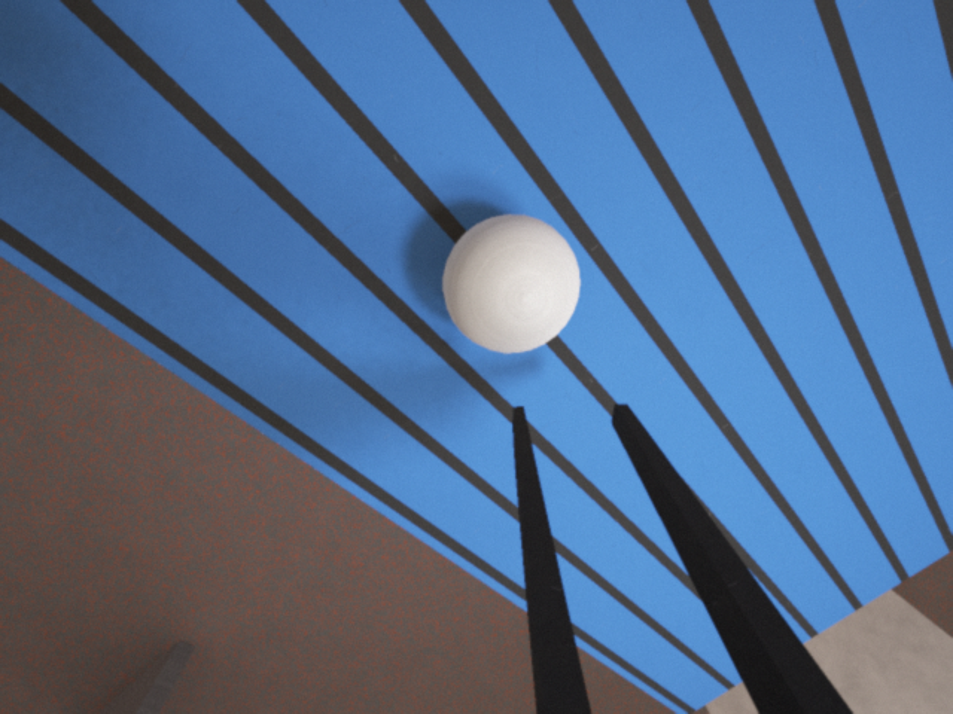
How far left or right of the fingertips is the ball at (511, 283)?
Answer: left 32 mm
Operator question: how far should I jog the arm left/right and up/down to center on the spot at pixel (553, 148)?
Answer: left 4 mm, up 117 mm
To point the jaws dead-on at the spot at pixel (791, 598), how much should they move horizontally and vertically in the end effector's frame?
Answer: right 269 mm, down 273 mm
the move, not forward, that aims the claw at the spot at pixel (381, 27)?
Answer: left 88 mm, up 164 mm
Question for the scene: gripper goes 100 mm ahead in its facing direction — is the spot at pixel (381, 27) still beyond it?
Answer: nope
